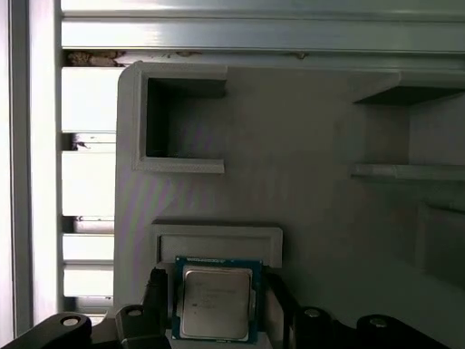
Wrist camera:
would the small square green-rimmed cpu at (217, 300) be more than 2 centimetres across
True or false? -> true
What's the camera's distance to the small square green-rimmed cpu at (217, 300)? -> The depth is 15.4 centimetres.
